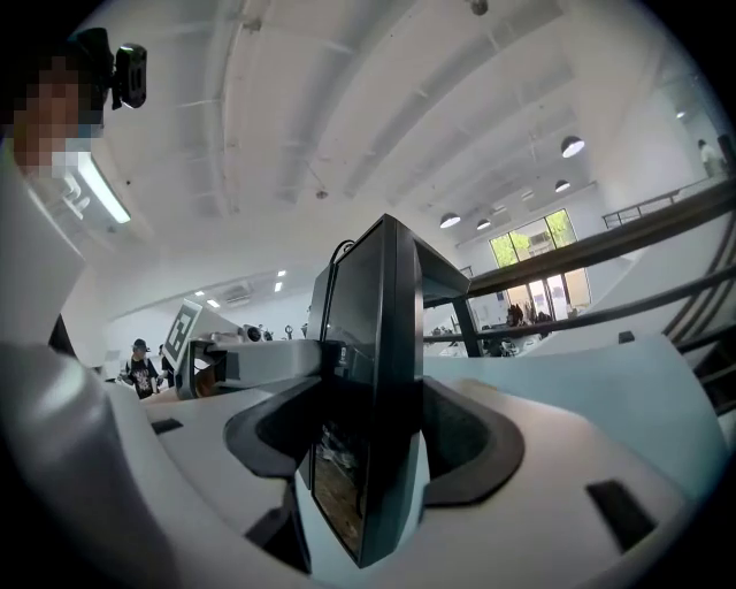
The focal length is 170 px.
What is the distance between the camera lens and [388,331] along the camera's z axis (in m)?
0.096

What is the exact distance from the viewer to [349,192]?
3796 mm

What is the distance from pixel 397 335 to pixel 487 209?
23.655ft

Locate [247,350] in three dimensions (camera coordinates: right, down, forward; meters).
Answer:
(-0.082, 0.038, 0.101)

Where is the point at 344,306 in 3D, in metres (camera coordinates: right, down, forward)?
(-0.018, 0.009, 0.121)

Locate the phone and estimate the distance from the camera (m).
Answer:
(374,344), 0.095 m

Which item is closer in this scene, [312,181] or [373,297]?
[373,297]

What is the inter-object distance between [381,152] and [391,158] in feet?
1.058

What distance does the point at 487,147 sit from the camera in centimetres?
297.0

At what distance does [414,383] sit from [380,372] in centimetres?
2.5

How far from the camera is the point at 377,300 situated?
10.0 cm

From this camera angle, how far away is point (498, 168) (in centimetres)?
360.4

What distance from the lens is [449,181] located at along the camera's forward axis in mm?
4080

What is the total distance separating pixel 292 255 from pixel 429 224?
14.236ft

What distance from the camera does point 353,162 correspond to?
3.003 metres

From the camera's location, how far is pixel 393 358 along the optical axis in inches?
3.70

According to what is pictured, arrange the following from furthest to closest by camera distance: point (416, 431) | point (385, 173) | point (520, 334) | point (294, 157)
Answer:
point (385, 173) → point (294, 157) → point (520, 334) → point (416, 431)
